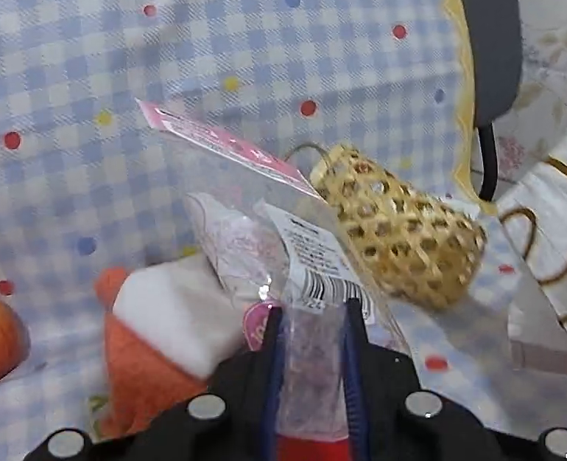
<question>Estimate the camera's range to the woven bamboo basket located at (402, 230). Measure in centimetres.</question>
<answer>Approximately 30.6 cm</answer>
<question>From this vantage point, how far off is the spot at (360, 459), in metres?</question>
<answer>Approximately 0.070 m</answer>
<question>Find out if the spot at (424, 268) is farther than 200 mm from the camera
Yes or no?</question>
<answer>Yes</answer>
